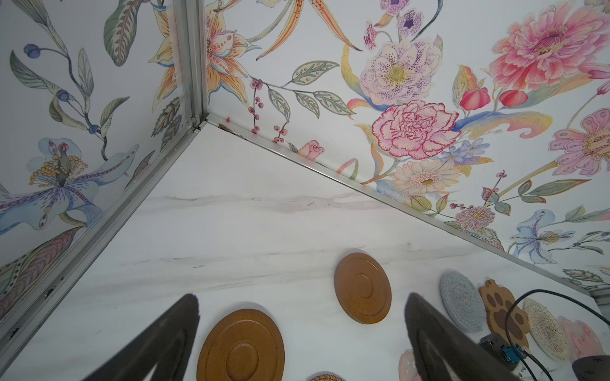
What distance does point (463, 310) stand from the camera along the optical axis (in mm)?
428

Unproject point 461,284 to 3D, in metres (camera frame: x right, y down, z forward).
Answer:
(0.343, 0.198, 0.459)

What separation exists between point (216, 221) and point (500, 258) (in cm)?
69.4

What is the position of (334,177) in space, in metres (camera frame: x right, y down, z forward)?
(0.081, -0.018, 0.527)

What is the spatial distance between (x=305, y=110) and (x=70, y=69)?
341mm

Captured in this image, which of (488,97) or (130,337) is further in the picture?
(488,97)

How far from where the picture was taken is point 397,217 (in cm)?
50.5

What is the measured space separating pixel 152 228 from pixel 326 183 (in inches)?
13.06

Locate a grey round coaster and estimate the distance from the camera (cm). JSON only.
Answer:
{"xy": [461, 300], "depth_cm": 43.8}

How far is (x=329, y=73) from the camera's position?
0.39m

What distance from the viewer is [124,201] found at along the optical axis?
15.09 inches

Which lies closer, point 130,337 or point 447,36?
point 130,337

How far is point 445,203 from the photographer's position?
541mm

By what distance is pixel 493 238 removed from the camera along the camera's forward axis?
1.938 feet

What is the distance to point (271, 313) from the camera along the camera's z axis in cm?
32.0

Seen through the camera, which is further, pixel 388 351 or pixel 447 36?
pixel 388 351

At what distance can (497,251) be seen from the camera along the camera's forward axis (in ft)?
1.91

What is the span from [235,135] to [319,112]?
0.622ft
